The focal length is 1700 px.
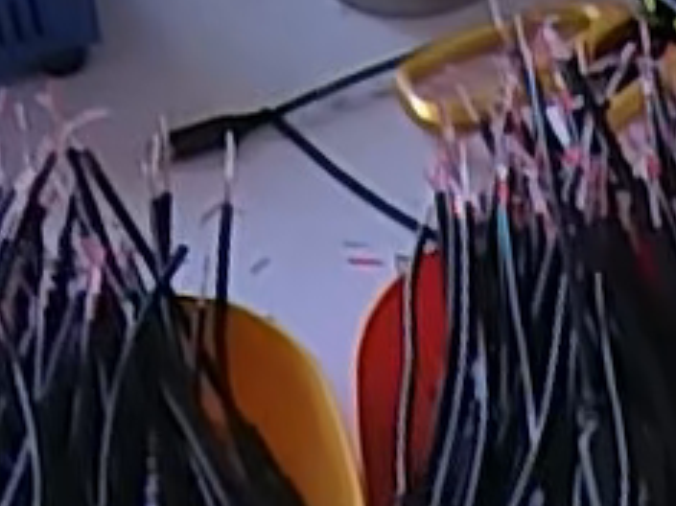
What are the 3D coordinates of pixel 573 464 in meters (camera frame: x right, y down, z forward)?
(0.051, 0.046, 0.365)

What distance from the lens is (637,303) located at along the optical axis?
38.6 centimetres

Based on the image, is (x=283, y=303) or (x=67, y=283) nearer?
(x=67, y=283)

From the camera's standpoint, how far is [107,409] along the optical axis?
1.242 ft

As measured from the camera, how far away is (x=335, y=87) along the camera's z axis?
514 mm

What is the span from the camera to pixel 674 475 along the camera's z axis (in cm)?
36.3

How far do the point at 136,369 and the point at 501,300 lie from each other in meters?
0.09

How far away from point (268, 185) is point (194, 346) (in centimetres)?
8.9

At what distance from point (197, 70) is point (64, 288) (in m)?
0.13

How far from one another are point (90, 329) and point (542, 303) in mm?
103

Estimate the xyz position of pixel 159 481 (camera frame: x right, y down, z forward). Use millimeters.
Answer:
(-38, 49, 368)

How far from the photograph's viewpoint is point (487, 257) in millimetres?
407

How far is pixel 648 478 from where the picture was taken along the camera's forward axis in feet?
1.18

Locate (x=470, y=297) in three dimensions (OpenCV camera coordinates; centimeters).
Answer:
(3.1, 1.1, 40.3)

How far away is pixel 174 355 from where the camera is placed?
39.7 cm

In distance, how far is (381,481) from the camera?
1.240ft

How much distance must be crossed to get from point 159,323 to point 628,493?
11.8cm

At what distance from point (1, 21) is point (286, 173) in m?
0.09

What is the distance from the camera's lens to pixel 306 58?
52.2 centimetres
